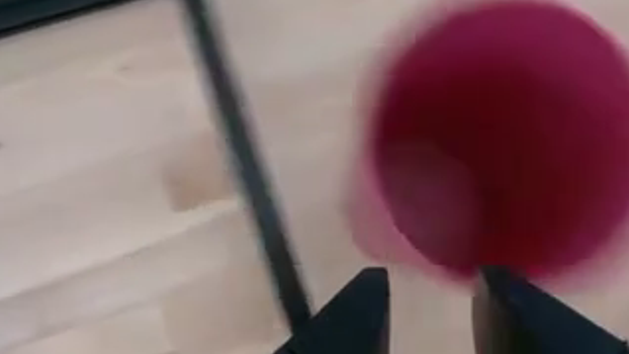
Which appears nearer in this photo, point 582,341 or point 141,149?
point 582,341

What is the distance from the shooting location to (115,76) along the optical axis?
429 millimetres

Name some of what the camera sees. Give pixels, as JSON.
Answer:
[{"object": "red cup", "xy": [511, 141]}]

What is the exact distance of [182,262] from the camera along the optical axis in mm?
414

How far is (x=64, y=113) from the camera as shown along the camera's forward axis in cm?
42.4

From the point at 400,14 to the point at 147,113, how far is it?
0.186 meters

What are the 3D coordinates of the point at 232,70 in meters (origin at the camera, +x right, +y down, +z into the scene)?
(-0.054, -0.072, 0.436)

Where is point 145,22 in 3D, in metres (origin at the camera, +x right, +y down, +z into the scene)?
(-0.112, -0.103, 0.436)

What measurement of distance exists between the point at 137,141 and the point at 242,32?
10.1 centimetres

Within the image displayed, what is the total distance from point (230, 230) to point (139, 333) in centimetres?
8.5

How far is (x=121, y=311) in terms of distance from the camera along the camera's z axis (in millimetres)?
407

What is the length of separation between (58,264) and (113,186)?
0.190 ft

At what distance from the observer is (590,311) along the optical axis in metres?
0.421

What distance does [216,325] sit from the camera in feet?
1.344

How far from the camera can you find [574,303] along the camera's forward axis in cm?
42.2

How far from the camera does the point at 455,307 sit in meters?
0.418

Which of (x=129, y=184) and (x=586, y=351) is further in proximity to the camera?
(x=129, y=184)
